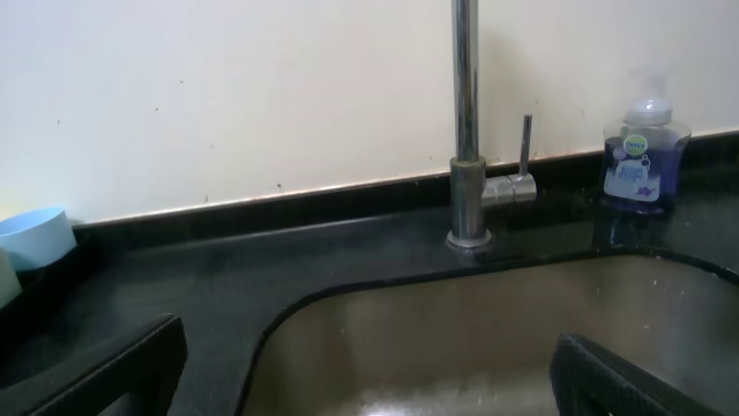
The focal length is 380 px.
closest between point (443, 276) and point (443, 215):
point (443, 276)
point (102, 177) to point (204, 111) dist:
168 mm
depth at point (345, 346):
402 mm
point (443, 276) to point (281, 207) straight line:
234 mm
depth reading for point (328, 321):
388 mm
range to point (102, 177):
487 mm
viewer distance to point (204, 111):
458 mm
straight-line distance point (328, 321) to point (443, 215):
203 mm
